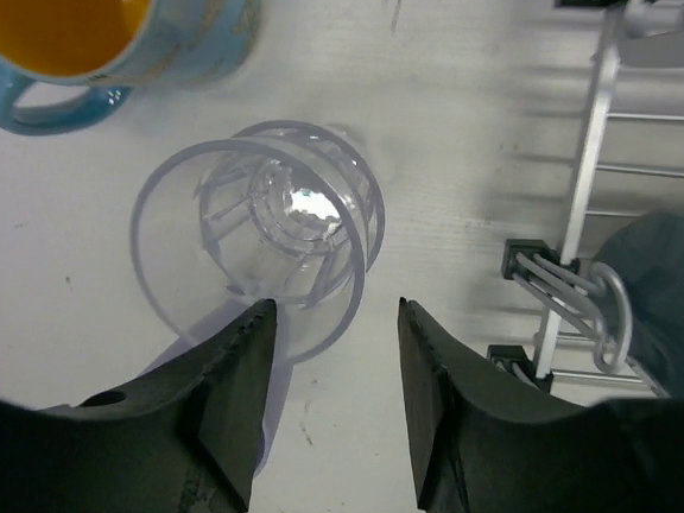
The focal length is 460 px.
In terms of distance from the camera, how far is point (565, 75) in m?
0.246

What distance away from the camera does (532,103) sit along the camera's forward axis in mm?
254

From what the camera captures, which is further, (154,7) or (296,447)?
(296,447)

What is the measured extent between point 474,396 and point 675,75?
0.256 meters

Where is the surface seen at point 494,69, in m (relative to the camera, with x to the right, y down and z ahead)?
(0.084, -0.103, 0.251)

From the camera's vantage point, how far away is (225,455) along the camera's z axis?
0.093 meters

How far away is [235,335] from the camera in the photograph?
0.387 feet

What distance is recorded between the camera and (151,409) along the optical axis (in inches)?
2.61

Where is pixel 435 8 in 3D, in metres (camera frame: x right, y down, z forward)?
(0.050, -0.133, 0.245)

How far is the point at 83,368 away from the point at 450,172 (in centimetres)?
31.7

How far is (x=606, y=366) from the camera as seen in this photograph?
0.175m

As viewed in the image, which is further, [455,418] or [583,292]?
[583,292]

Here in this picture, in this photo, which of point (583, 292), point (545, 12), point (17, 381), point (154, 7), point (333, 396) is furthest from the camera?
point (17, 381)

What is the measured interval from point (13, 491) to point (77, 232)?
0.329 meters

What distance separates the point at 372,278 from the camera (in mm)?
306

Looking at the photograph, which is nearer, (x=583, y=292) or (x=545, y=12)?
(x=583, y=292)

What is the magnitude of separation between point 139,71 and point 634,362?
0.237 meters

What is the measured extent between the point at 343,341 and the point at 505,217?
137 millimetres

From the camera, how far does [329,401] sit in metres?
0.346

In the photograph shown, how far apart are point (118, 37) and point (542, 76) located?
22.9 cm

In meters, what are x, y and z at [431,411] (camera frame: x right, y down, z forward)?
(0.018, 0.031, 0.092)

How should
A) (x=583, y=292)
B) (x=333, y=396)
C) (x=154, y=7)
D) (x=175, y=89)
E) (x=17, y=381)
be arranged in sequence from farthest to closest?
(x=17, y=381) > (x=333, y=396) > (x=175, y=89) > (x=583, y=292) > (x=154, y=7)

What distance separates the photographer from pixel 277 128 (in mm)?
281
